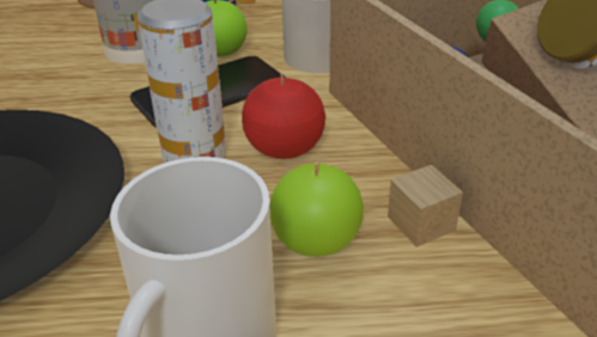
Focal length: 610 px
In camera coordinates, the mug located at 306,22 has a depth of 60.1 cm.
The z-distance from the camera to the can located at 183,77 is 44.6 cm.
Relative to the camera, the spot at pixel 326,170 sits at a depth of 40.8 cm.
